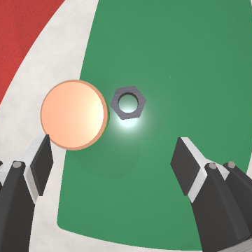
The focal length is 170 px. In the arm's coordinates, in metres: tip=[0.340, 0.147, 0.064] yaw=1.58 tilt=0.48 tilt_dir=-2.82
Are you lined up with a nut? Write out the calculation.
Nut: pixel (128, 90)
Where the gripper would land: (121, 136)
Offset right in the picture ≈ 0.009 m
Offset up in the picture ≈ 0.057 m
Picture right, in the arm's axes = (cos(yaw), sin(yaw)) = (cos(1.58), sin(1.58)) = (-0.009, 1.000)
Picture up, in the arm's axes = (-sin(yaw), cos(yaw)) = (-1.000, -0.009)
Move = offset right * picture right + offset up * picture up = 0.009 * (-0.009, 1.000) + 0.057 * (-1.000, -0.009) = (-0.057, 0.008) m
Goal = tip + move = (0.340, 0.147) + (-0.057, 0.008) = (0.283, 0.155) m
Length of the move = sqrt((-0.057)^2 + 0.008^2) = 0.058 m
Lined up (within 0.02 m)? 0.058 >= 0.02, so no
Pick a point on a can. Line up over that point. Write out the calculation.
Can: pixel (74, 115)
Where the gripper would land: (121, 136)
Offset right in the picture ≈ -0.053 m
Offset up in the picture ≈ 0.025 m
Picture right, in the arm's axes = (cos(yaw), sin(yaw)) = (cos(1.58), sin(1.58)) = (-0.009, 1.000)
Picture up, in the arm's axes = (-sin(yaw), cos(yaw)) = (-1.000, -0.009)
Move = offset right * picture right + offset up * picture up = -0.053 * (-0.009, 1.000) + 0.025 * (-1.000, -0.009) = (-0.025, -0.053) m
Goal = tip + move = (0.340, 0.147) + (-0.025, -0.053) = (0.315, 0.094) m
Length of the move = sqrt((-0.025)^2 + (-0.053)^2) = 0.059 m
Lined up before the move (within 0.02 m)? 0.059 >= 0.02, so no
